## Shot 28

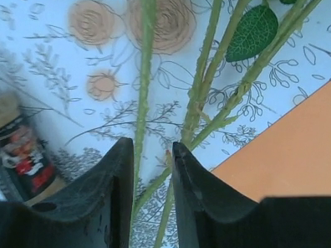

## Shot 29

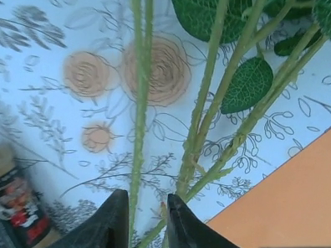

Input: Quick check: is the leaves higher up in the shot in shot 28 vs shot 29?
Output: Yes.
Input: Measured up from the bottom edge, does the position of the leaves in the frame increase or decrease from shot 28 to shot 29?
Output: Decrease.
